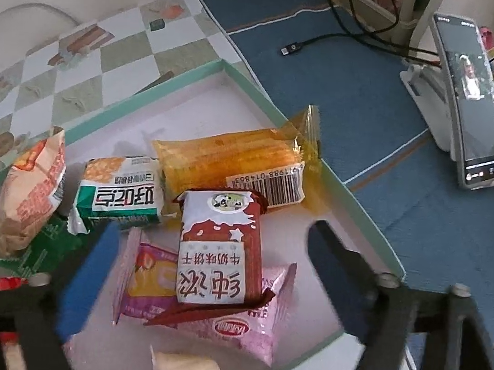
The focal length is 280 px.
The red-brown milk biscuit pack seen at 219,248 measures 40 millimetres across.
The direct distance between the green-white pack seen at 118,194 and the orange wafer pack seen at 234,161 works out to 81 millimetres.
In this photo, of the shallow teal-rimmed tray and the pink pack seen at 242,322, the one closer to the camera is the pink pack.
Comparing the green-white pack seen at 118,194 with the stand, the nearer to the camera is the green-white pack.
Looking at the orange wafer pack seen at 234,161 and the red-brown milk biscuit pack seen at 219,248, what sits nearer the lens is the red-brown milk biscuit pack.
